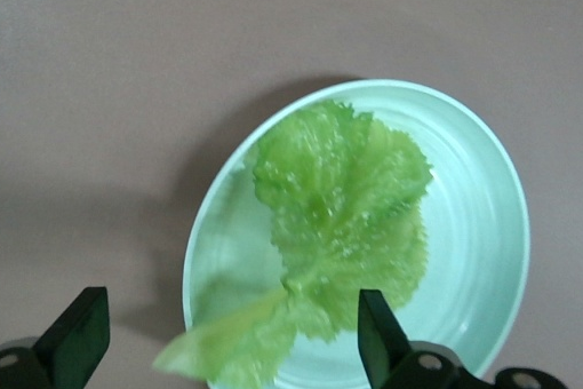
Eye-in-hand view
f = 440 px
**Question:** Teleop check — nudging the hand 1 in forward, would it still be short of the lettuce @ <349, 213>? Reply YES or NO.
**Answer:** YES

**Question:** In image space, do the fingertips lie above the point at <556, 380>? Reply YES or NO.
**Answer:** YES

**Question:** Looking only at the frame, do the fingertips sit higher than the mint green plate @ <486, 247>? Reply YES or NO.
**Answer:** NO

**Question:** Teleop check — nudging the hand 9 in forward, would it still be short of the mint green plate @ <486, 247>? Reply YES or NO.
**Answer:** NO

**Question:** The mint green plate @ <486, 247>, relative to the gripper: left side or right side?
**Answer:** right

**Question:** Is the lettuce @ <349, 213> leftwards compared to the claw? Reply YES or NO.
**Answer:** NO

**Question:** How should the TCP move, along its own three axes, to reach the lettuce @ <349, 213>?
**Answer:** right by 2.2 in, up by 0.9 in and forward by 2.8 in

